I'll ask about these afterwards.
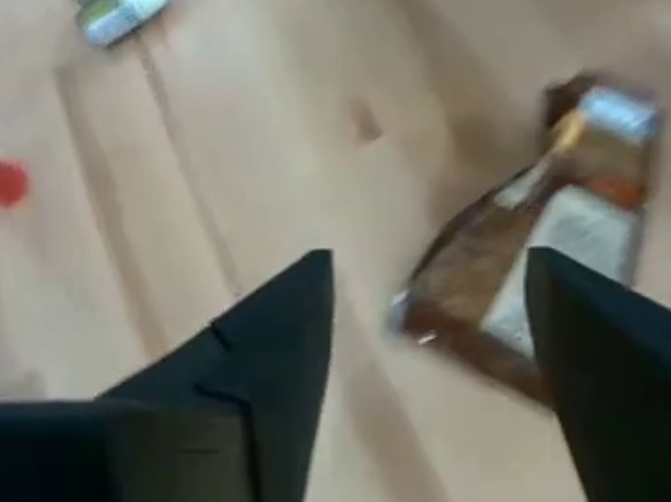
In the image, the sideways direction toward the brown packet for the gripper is right.
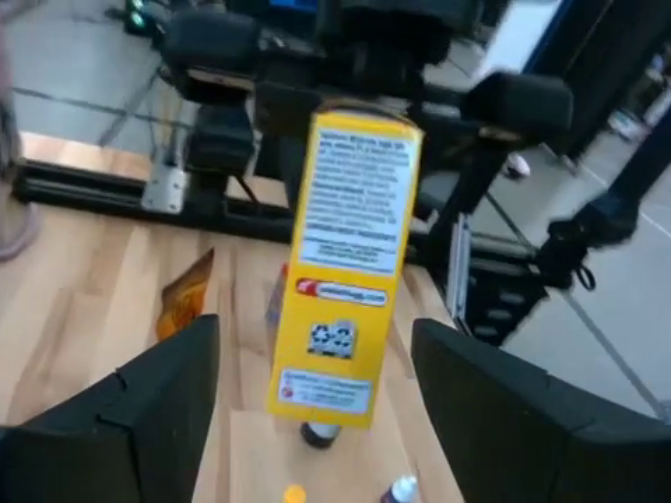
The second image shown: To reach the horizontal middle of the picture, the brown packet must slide right.
